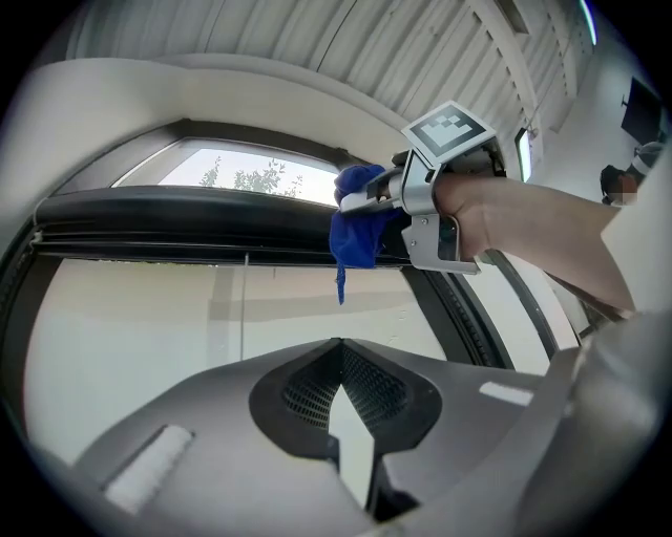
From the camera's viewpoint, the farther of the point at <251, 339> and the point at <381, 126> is the point at <381, 126>.
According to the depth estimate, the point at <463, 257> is 121 millimeters from the camera.
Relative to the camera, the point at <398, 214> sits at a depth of 177 millimeters.
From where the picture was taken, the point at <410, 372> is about 60 millimeters away.
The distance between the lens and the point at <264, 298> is 222 millimeters.
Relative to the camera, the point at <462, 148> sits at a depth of 85 millimeters.
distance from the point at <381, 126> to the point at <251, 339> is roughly 1242 millimeters
